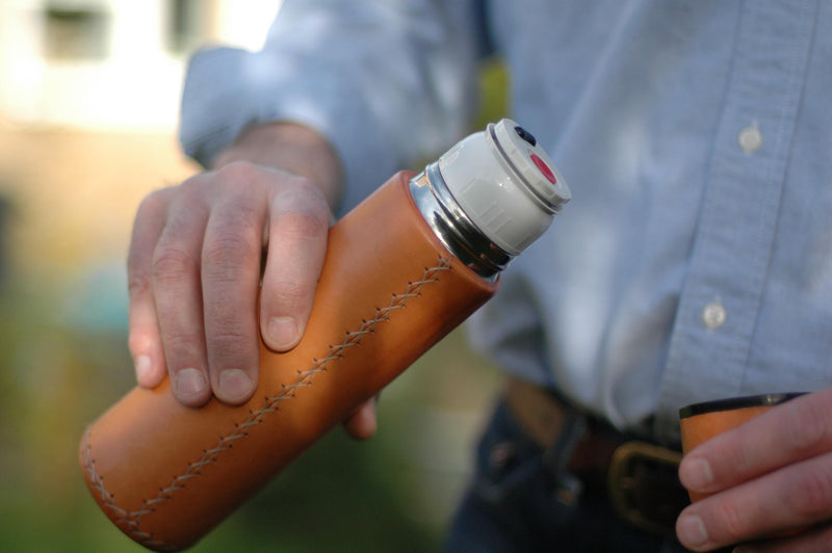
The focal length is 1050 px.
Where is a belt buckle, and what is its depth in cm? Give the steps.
Location: (647, 486)
Opposite edges: (629, 442), (666, 535)
Apparent size = √((666 - 629)² + (535 - 442)²) = 100 px
Real size ≈ 5.4 cm
Distance from the camera = focal length × real size / apparent size = 1050 × 5.4 / 100 = 56.7 cm
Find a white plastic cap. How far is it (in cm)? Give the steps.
Location: (504, 184)
Opposite edges: (467, 137), (543, 232)
Apparent size = √((543 - 467)² + (232 - 137)²) = 122 px
Real size ≈ 5.1 cm
Distance from the camera = focal length × real size / apparent size = 1050 × 5.1 / 122 = 43.9 cm
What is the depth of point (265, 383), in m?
0.46
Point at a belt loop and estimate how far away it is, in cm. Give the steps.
Location: (564, 456)
Opposite edges: (561, 502), (570, 407)
Apparent size = √((570 - 561)² + (502 - 407)²) = 95 px
Real size ≈ 5.5 cm
Distance from the camera = focal length × real size / apparent size = 1050 × 5.5 / 95 = 60.8 cm
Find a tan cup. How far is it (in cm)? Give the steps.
Location: (722, 419)
Opposite edges: (682, 440), (799, 392)
Apparent size = √((799 - 682)² + (440 - 392)²) = 126 px
Real size ≈ 5.4 cm
Distance from the camera = focal length × real size / apparent size = 1050 × 5.4 / 126 = 45.0 cm
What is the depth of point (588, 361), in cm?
57.1
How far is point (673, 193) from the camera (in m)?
0.54
